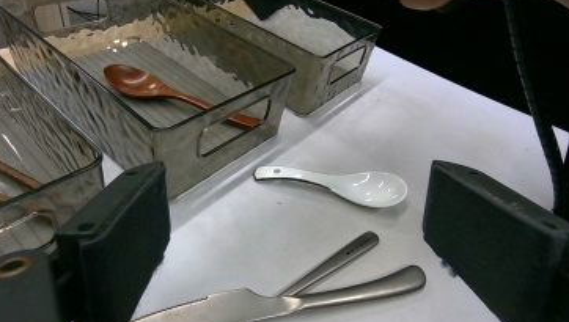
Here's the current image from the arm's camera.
Prompt: Depth of the glossy white ceramic spoon at column 341, row 184 from the viewer?
Response: approximately 12 inches

Prompt: From this vantage point, how far off is the surface at column 16, row 96?
Response: approximately 10 inches

Prompt: How far off is the glossy white ceramic spoon at column 341, row 184 from the surface at column 16, row 96?
Response: approximately 11 inches

Prompt: Please determine whether the surface at column 253, row 248 is closer to the camera than the surface at column 139, row 65. (yes/no)
Response: yes

Prompt: Okay, how far behind the surface at column 442, row 182 does the surface at column 162, row 10 sit?
Response: approximately 12 inches

Prompt: Distance, the surface at column 381, row 150 to the surface at column 253, row 248?
Response: approximately 8 inches

